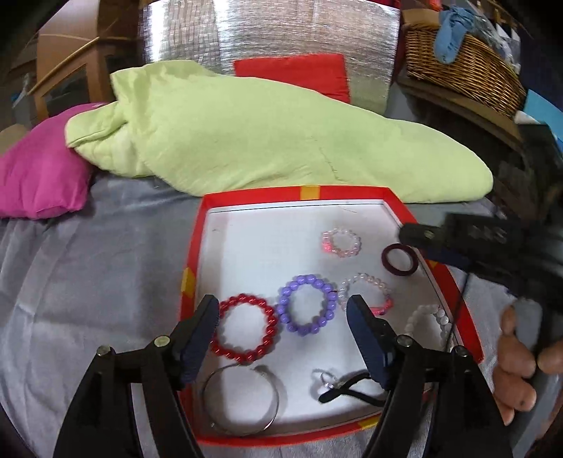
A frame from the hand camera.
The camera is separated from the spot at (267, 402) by 133 millimeters.
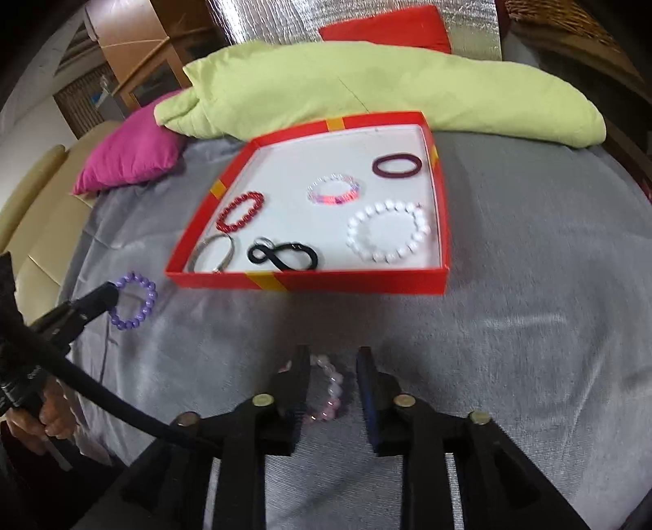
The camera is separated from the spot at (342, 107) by 307 millimeters.
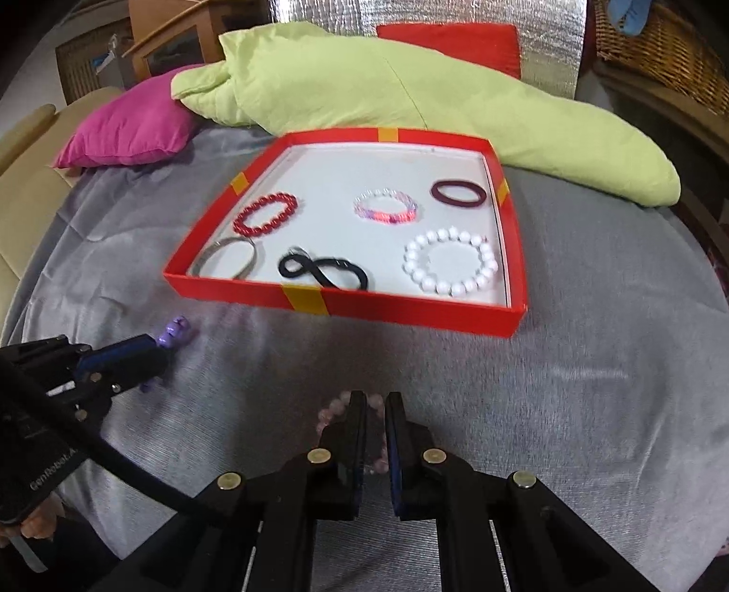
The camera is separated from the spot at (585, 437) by 117 millimeters.
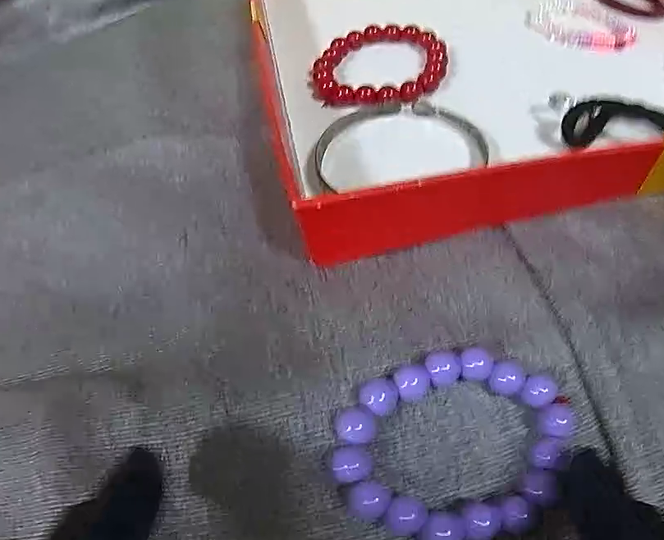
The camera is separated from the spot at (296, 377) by 135 millimeters.
